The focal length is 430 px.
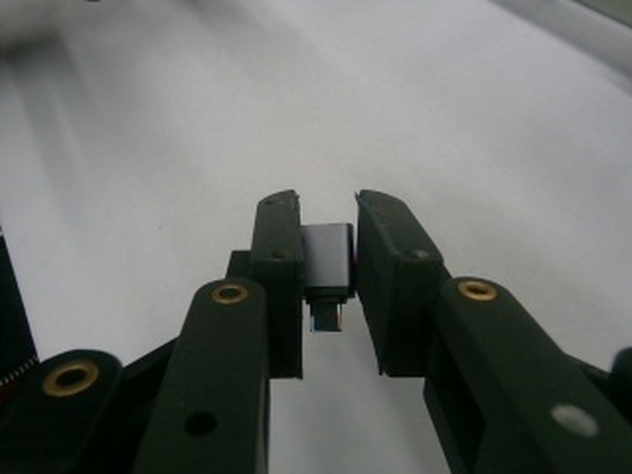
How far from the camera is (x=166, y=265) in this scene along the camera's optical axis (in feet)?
0.52

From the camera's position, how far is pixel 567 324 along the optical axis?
115mm

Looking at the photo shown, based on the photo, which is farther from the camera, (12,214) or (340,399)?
(12,214)

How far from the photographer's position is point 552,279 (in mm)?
120

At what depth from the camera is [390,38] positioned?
0.17 meters

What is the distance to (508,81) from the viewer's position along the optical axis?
0.15m

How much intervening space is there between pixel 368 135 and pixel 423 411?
0.09 meters

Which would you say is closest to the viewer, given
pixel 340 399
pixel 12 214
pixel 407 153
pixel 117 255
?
pixel 340 399

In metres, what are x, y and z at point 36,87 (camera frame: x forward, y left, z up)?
(0.229, 0.155, 0.083)

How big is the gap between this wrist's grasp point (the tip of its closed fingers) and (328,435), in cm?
5.1

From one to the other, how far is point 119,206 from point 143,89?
0.06 m

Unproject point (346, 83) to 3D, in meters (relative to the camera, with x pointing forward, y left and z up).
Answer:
(0.166, -0.012, 0.059)

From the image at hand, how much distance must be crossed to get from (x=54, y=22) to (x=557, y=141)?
278 mm

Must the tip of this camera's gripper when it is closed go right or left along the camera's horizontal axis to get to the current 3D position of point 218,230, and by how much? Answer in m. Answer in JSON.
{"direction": "left", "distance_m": 0.040}

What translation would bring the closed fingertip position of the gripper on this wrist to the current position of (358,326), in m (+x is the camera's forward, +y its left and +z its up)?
(0.018, -0.009, -0.021)

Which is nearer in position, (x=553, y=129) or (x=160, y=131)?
(x=553, y=129)

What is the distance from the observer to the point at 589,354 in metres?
0.11

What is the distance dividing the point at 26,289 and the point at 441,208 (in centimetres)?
17.0

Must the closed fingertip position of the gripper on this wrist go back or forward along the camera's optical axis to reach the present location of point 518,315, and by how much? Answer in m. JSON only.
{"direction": "back", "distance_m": 0.044}

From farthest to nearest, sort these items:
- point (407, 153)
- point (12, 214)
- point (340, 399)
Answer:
point (12, 214) → point (407, 153) → point (340, 399)

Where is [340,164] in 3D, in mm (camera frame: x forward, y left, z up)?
(154, -9, 26)

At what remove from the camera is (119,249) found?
0.554 ft

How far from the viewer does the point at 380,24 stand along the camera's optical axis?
172mm

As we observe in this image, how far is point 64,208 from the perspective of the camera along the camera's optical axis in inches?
7.36

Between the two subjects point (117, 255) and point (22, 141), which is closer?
point (117, 255)

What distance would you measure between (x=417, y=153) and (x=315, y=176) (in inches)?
1.43

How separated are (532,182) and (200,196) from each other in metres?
0.12
